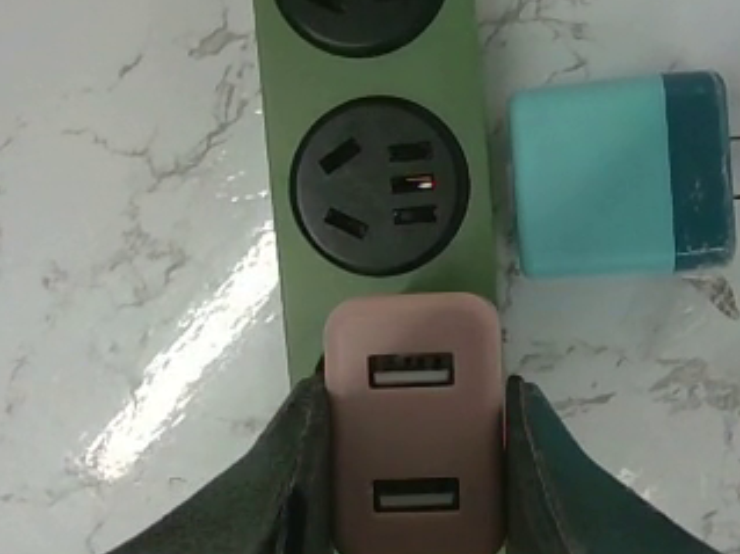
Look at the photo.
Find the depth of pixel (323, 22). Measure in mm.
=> Approximately 186 millimeters.
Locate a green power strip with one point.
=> (376, 82)
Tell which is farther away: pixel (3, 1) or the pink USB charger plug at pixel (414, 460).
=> Pixel (3, 1).
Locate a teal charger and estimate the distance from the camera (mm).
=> (620, 175), 182 millimeters
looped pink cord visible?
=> No.
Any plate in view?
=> No.
